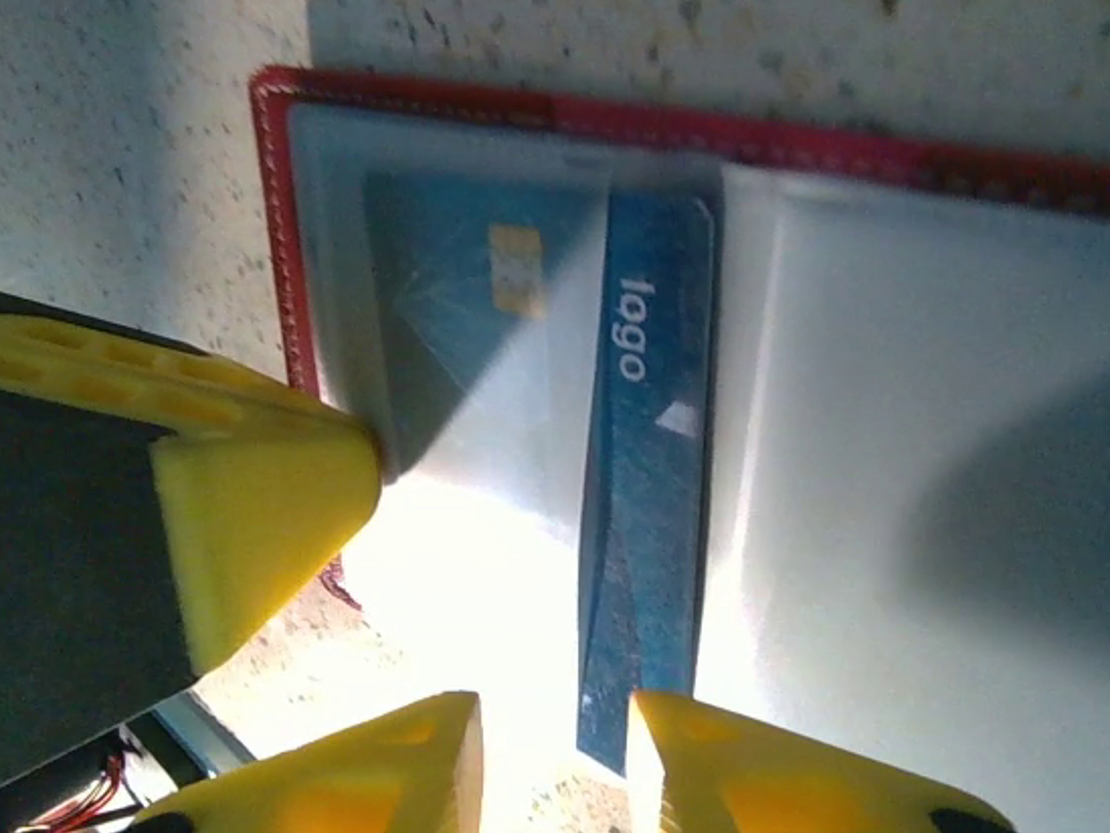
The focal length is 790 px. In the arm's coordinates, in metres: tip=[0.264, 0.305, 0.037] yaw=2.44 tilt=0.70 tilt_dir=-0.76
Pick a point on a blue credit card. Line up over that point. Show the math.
Blue credit card: pixel (645, 478)
Spot straight below the gripper: (671, 626)
Error right in the picture ≈ -0.004 m
Error up in the picture ≈ 0.022 m
Picture right, in the arm's axes = (cos(yaw), sin(yaw)) = (cos(2.44), sin(2.44)) = (-0.764, 0.645)
Picture up, in the arm's axes = (-sin(yaw), cos(yaw)) = (-0.645, -0.764)
Move = error right · picture right + error up · picture up = -0.004 · (-0.764, 0.645) + 0.022 · (-0.645, -0.764) = (-0.011, -0.019) m
New position = tip + move = (0.264, 0.305) + (-0.011, -0.019) = (0.253, 0.286) m
Length of the move = √((-0.011)² + (-0.019)²) = 0.022 m
Lined up to begin with (within 0.02 m)? 0.022 ≥ 0.02, so no
